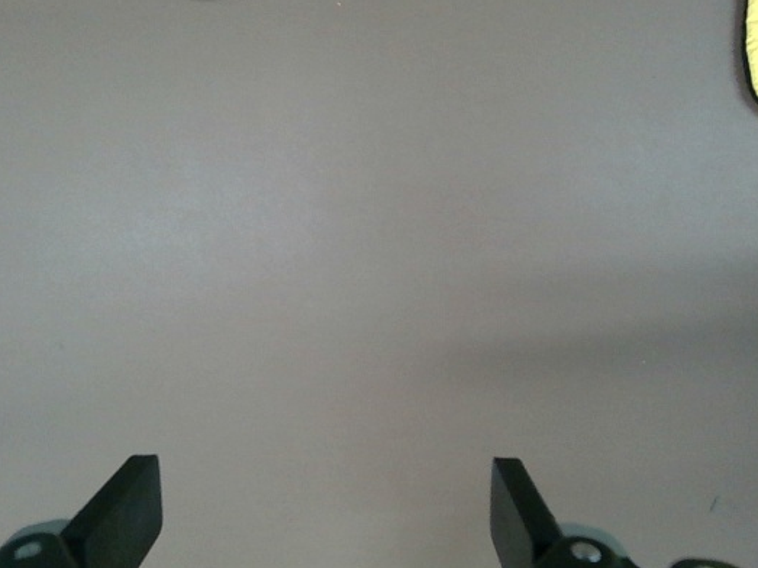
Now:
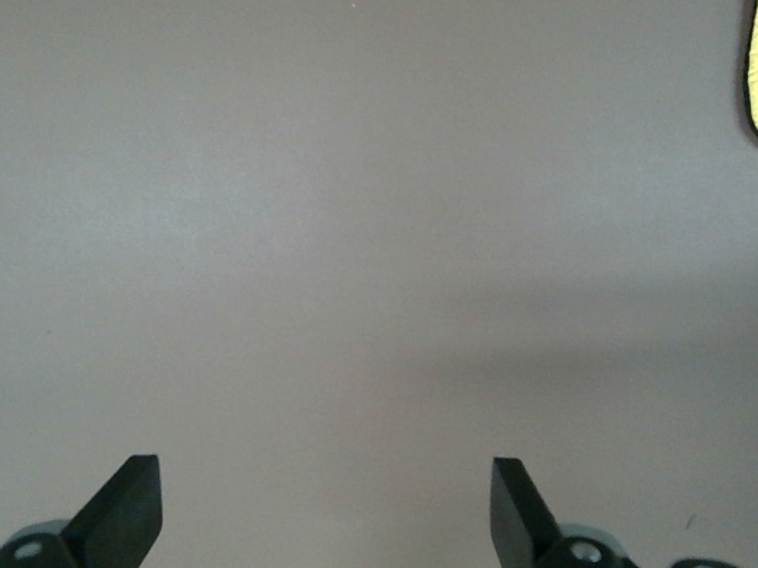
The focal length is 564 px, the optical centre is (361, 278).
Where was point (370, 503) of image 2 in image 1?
[385, 500]
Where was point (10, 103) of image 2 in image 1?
[11, 125]
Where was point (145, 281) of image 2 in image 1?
[150, 291]
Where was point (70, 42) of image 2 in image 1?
[64, 61]
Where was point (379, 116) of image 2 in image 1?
[370, 112]
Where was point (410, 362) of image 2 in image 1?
[417, 357]
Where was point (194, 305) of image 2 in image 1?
[200, 311]
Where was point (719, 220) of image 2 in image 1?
[725, 195]
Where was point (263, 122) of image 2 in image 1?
[255, 126]
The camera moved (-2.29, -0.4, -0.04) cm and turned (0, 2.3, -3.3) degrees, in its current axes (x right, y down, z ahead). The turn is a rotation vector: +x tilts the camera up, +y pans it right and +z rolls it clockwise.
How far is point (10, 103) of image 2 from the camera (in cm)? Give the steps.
Match in image 1: (11, 125)
Lens distortion: small
Corrected for the turn = (11, 125) rotated by (0, -2.3, 3.3) degrees = (-11, 100)
Shift in x = -11 - 10 = -21 px
Pixels from centre = -11 - 361 = -372 px
Depth = (focal length * move right - pixels from centre * move ahead) / shift = (564 * (-2.29) - (-372) * (-0.04)) / (-21) = (-1291.56 - 14.88) / (-21) = -1306.44 / (-21) = 62.2 cm
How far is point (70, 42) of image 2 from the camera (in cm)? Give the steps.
Match in image 1: (64, 61)
Lens distortion: small
Corrected for the turn = (64, 61) rotated by (0, -2.3, 3.3) degrees = (48, 38)
Shift in x = 48 - 70 = -22 px
Pixels from centre = 48 - 361 = -313 px
Depth = (focal length * move right - pixels from centre * move ahead) / shift = (564 * (-2.29) - (-313) * (-0.04)) / (-22) = (-1291.56 - 12.52) / (-22) = -1304.08 / (-22) = 59.3 cm
